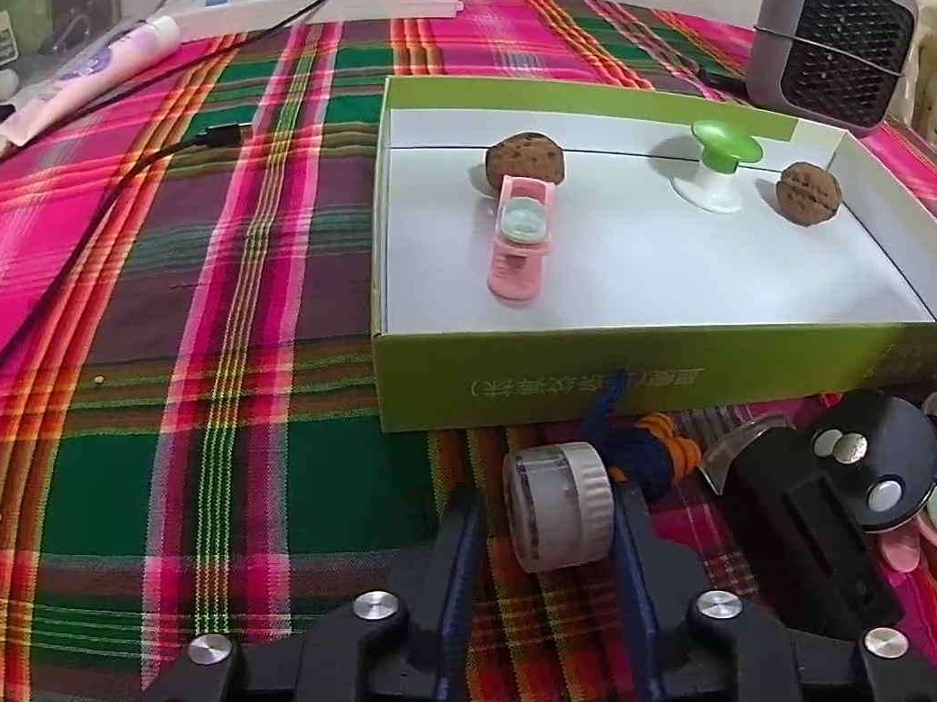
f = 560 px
Operator: Hey, quick question: would the pink clip be too wide for the gripper if the fingers open to 4 centimeters? Yes or no?
Robot: no
Operator: Versus the shallow green box at (x=747, y=304), is the pink clip further right or further left in the image?
Robot: left
